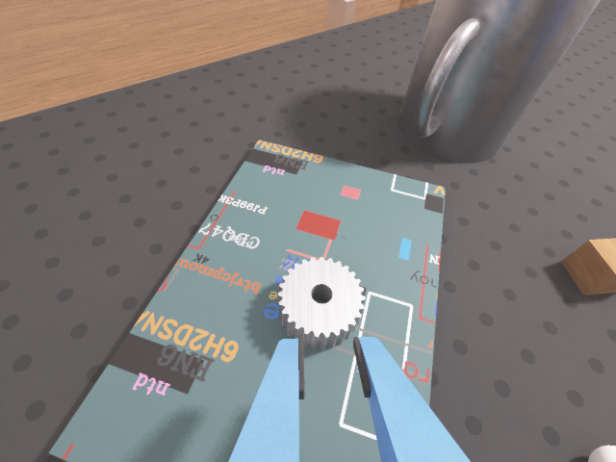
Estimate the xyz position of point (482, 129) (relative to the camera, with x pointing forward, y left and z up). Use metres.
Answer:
(0.233, -0.127, 0.074)

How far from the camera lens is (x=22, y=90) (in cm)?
174.8

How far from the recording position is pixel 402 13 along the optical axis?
1.456 ft

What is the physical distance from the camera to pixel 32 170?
0.225 m

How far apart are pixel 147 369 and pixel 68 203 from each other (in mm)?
134

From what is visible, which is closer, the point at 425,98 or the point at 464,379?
the point at 464,379

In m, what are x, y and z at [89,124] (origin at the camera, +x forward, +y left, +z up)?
(0.259, 0.177, 0.086)

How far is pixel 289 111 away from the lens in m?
0.287

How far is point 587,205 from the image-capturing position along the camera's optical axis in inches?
9.34

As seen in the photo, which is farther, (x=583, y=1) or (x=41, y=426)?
(x=583, y=1)

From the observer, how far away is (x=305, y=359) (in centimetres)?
15.0

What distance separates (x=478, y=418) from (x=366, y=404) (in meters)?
0.055

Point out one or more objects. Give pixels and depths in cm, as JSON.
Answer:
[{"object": "book", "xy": [236, 322], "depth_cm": 15.8}, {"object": "cube", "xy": [594, 267], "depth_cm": 18.4}, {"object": "mug", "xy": [484, 71], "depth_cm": 20.3}, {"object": "gear", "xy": [314, 314], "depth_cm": 14.4}]

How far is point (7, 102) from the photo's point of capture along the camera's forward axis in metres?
1.678

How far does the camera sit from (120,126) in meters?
0.260

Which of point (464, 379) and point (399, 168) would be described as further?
point (399, 168)

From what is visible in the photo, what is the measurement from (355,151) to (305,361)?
17.1cm

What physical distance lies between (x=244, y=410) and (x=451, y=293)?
0.128 metres
